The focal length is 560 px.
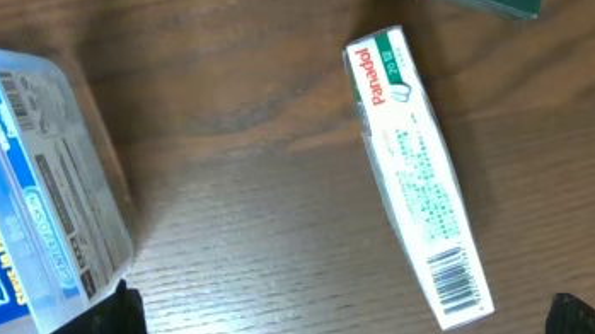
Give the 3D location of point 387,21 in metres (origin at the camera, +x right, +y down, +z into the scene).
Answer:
(0.043, -0.068, 0.253)

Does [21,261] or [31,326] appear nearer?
[21,261]

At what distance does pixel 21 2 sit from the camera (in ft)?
0.848

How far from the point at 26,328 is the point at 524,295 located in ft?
0.748

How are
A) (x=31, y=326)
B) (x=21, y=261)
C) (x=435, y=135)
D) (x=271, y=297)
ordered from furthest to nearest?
(x=271, y=297) > (x=31, y=326) > (x=435, y=135) > (x=21, y=261)

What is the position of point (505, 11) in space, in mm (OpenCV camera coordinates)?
(91, -68, 230)

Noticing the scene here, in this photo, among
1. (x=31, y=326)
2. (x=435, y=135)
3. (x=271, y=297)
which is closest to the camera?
(x=435, y=135)

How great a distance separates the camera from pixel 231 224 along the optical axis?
0.271 metres

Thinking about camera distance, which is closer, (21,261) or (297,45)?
(21,261)

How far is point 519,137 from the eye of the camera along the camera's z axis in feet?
0.847

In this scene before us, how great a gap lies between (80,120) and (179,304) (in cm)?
9.9

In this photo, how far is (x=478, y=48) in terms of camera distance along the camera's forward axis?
0.829 ft

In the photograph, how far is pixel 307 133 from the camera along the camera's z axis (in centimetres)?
26.3

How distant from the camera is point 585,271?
10.53 inches

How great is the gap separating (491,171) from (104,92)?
0.187 m

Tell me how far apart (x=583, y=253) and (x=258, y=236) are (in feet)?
0.529

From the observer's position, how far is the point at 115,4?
0.843 feet

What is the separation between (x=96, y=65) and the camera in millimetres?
262

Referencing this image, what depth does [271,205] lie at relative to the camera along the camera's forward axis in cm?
26.9

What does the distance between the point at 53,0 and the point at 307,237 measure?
0.528 feet

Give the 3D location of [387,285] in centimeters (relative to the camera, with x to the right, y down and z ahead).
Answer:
(4.5, 5.8, 27.3)

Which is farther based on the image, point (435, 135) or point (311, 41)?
point (311, 41)

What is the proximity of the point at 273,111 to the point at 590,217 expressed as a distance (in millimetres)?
164
